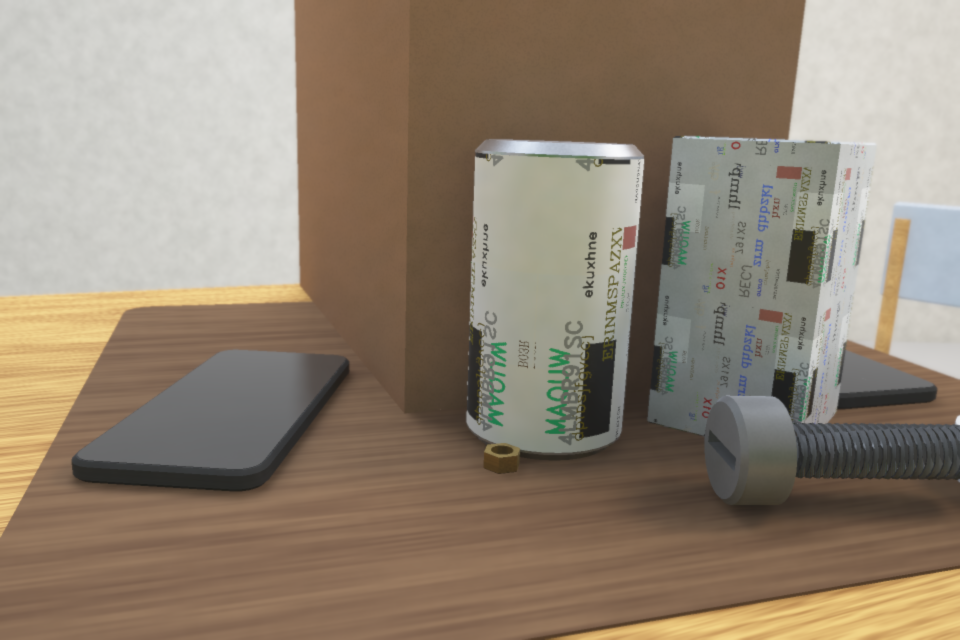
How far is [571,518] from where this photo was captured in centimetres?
26.2

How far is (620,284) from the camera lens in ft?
0.977

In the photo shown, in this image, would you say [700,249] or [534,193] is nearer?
[534,193]

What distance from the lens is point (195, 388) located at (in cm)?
35.1

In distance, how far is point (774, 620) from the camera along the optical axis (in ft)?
0.698

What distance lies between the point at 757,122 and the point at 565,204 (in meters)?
0.161

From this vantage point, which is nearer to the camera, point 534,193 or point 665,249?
point 534,193

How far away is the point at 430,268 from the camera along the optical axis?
0.341 metres

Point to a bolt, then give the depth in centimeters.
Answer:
(814,450), 26.9 centimeters

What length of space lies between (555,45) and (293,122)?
11.172 feet

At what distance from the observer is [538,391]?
29.8 centimetres

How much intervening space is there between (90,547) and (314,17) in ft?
1.232

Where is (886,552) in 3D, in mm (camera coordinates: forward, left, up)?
(248, -129, -74)

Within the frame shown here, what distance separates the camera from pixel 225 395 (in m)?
0.344

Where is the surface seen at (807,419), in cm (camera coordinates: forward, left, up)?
(32.1, -13.4, -4.1)

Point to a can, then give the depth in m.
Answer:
(552, 294), 0.288 m

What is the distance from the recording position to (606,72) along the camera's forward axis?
0.350 meters

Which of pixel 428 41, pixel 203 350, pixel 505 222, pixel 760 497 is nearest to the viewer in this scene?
pixel 760 497

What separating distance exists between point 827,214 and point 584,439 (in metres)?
0.125
